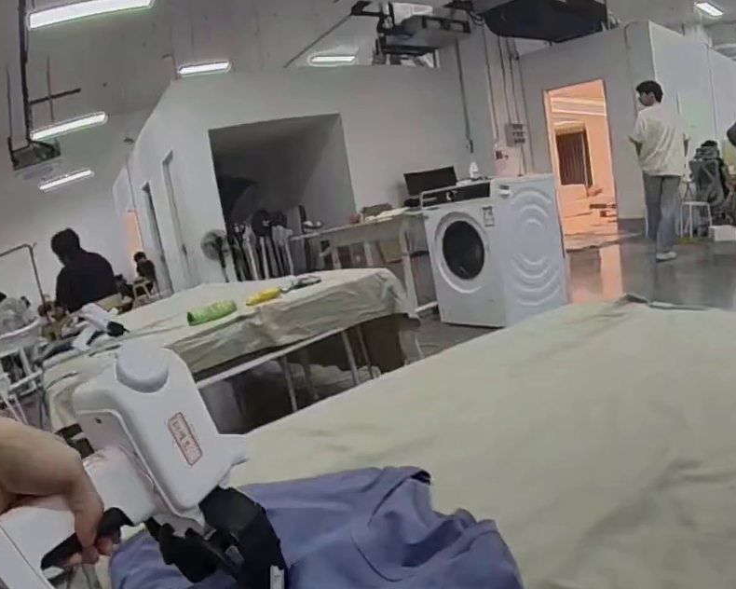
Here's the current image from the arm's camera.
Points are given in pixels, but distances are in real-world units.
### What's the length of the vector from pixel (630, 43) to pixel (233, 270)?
5.91 m.

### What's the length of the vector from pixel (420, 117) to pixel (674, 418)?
7.88 m.

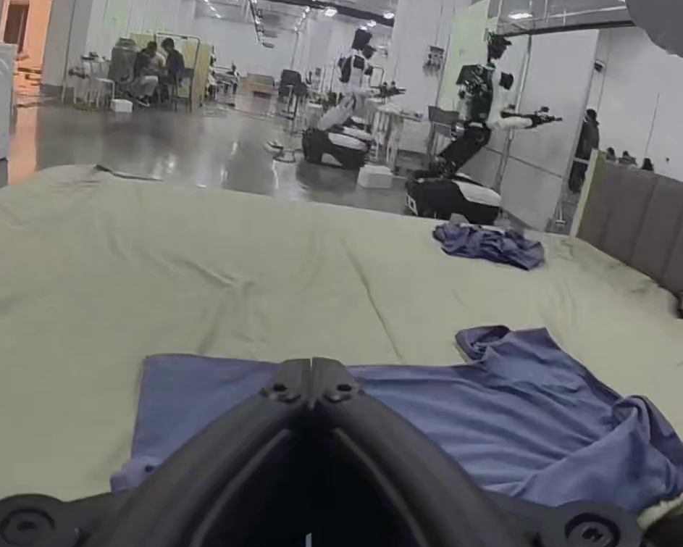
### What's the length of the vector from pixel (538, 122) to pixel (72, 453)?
3.20 m.

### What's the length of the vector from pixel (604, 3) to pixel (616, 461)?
10.30 m.

